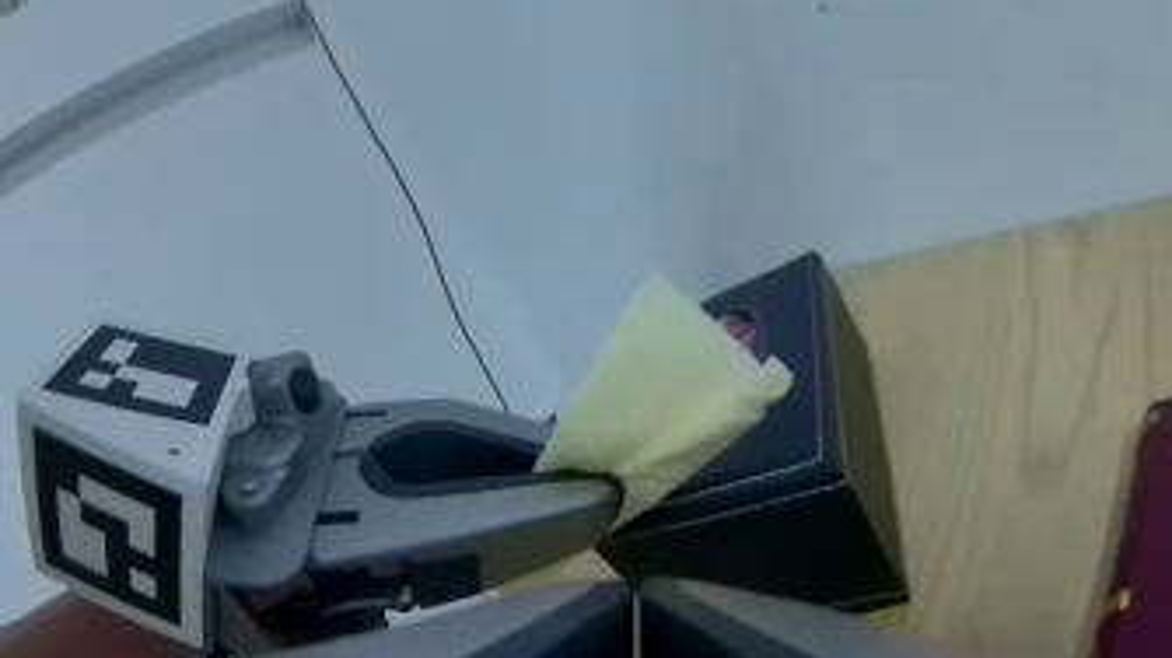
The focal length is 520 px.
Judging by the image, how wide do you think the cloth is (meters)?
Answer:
0.055
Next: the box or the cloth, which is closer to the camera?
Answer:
cloth
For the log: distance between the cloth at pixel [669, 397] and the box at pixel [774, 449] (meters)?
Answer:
0.061
